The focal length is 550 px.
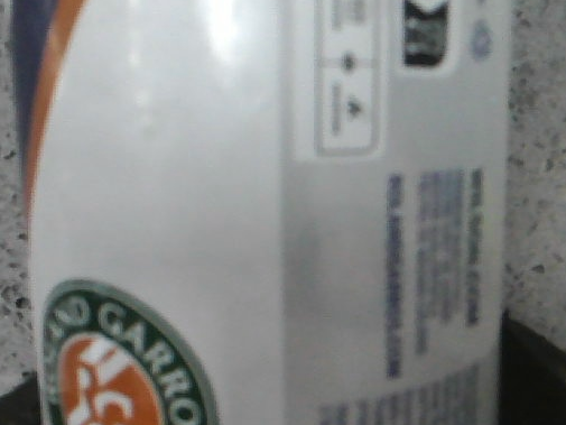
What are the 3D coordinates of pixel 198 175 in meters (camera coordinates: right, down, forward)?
(-0.010, -0.004, 0.063)

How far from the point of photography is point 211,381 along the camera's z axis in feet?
0.215

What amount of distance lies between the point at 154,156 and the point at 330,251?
2.3cm

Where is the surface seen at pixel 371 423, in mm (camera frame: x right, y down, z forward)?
(11, 27, 70)

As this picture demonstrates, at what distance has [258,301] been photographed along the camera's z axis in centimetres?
6.4

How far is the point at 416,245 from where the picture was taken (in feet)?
0.229

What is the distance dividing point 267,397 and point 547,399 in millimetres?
53

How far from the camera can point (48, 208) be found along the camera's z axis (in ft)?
0.228

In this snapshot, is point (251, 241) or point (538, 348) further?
point (538, 348)

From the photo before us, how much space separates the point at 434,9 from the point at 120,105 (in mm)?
39

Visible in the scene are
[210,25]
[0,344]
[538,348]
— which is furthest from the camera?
[0,344]

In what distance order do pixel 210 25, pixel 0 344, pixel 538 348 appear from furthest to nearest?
pixel 0 344
pixel 538 348
pixel 210 25

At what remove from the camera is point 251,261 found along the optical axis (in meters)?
0.064

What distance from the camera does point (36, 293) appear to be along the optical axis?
73mm

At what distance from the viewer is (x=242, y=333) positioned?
6.5 centimetres

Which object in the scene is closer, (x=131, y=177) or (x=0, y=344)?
(x=131, y=177)

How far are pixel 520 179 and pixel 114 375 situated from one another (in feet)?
0.332

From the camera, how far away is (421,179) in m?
0.069

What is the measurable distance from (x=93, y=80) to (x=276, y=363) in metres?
0.039

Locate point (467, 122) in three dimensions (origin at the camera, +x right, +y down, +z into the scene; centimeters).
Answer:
(2.5, -1.2, 7.2)

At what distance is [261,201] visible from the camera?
0.063m

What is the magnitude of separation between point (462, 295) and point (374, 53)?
3.5 cm
